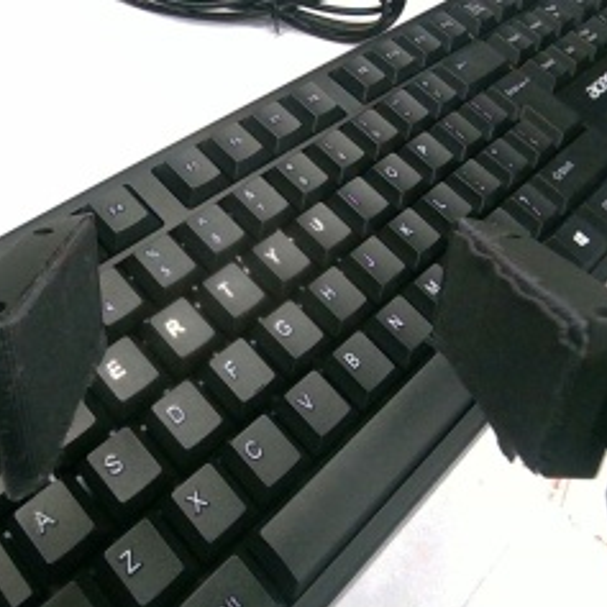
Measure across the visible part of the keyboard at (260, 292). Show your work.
Real span ≈ 13.1 cm
Endpoints: (179, 141), (388, 528)
Span in the image = √((388 - 179)² + (528 - 141)²) = 440 px
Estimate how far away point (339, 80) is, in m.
0.210
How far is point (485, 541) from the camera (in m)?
0.152
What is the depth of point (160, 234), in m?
0.164
